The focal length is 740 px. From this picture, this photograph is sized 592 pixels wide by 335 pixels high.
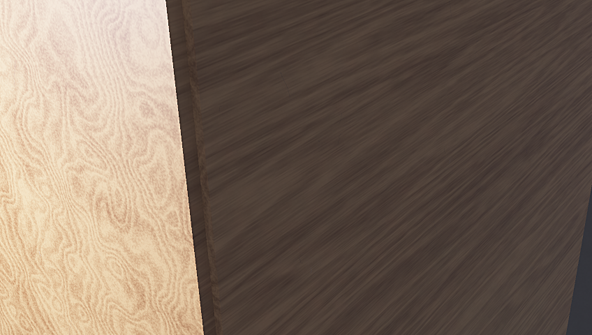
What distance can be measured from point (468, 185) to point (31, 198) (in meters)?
0.227

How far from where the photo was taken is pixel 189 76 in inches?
8.53

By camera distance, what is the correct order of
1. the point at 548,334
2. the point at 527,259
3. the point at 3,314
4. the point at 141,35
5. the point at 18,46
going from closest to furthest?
the point at 141,35
the point at 18,46
the point at 3,314
the point at 527,259
the point at 548,334

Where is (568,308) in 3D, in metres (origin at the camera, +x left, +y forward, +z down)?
(-0.250, 0.678, 0.130)

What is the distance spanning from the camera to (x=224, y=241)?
0.803 ft

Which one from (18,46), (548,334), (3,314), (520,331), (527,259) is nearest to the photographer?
(18,46)

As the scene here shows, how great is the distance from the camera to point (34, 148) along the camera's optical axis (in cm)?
27.9

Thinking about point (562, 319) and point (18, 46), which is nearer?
point (18, 46)

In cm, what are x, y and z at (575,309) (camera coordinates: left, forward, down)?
(-77.7, 205.6, 39.5)

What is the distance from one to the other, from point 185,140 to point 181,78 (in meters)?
0.020

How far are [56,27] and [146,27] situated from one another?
45 millimetres

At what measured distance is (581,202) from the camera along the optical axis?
0.611m

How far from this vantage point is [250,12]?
22.5 centimetres

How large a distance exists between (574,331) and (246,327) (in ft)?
6.251

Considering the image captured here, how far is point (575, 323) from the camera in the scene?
2004mm

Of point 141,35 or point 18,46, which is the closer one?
point 141,35

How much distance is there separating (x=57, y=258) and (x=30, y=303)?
49 mm

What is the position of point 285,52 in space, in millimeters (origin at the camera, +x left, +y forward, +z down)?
(4, 244, -38)

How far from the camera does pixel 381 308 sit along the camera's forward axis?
356 millimetres

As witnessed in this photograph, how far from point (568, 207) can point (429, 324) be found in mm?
229

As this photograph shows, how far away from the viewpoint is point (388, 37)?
0.965 ft

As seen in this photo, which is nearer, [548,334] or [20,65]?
[20,65]

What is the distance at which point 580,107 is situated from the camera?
536 mm
